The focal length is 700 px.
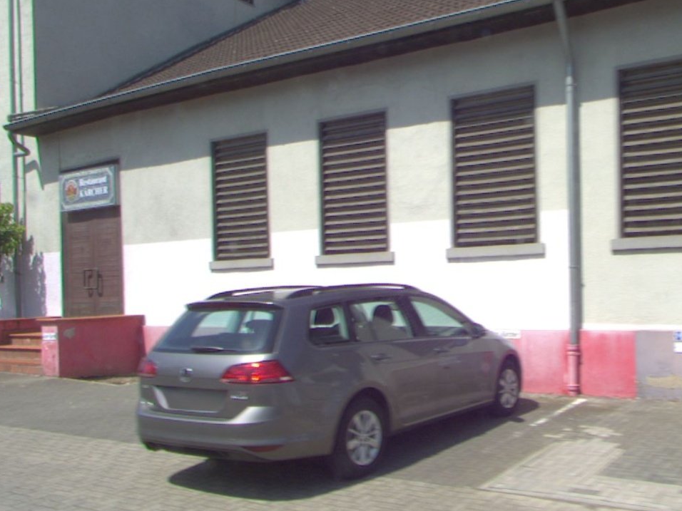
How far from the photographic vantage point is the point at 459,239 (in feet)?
32.4

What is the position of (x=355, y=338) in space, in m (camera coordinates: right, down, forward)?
(0.13, 0.65, 5.74)

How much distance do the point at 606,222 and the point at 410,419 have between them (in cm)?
410

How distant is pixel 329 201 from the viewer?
37.5ft

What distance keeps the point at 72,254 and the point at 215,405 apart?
1168 centimetres

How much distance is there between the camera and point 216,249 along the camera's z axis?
13.0 meters

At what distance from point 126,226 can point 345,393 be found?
10151 mm

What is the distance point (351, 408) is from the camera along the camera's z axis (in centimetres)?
543

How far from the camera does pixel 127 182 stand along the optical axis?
14.5m

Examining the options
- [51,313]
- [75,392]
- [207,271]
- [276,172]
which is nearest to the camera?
[75,392]

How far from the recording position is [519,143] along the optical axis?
9422 mm

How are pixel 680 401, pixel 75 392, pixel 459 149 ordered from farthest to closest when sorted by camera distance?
pixel 75 392, pixel 459 149, pixel 680 401

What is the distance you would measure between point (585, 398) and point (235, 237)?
6.91 meters

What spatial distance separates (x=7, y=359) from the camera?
13.9 m

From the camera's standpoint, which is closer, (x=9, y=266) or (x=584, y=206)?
(x=584, y=206)

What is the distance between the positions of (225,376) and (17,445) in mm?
3553

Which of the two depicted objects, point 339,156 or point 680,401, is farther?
point 339,156

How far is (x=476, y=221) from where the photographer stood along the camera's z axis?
31.9 feet

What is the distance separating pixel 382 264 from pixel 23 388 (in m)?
5.90

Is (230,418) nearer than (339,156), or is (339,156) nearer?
(230,418)

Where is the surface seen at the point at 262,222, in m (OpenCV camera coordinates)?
(-1.26, -0.53, 12.30)

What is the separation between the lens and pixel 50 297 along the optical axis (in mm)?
16057

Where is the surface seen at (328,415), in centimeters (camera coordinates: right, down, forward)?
(-8, 113, 517)
